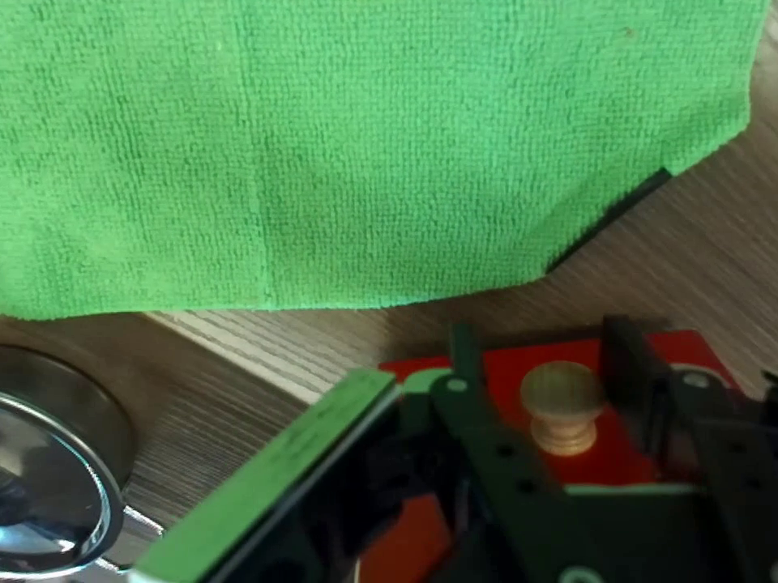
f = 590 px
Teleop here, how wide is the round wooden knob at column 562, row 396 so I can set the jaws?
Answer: around 0.021 m
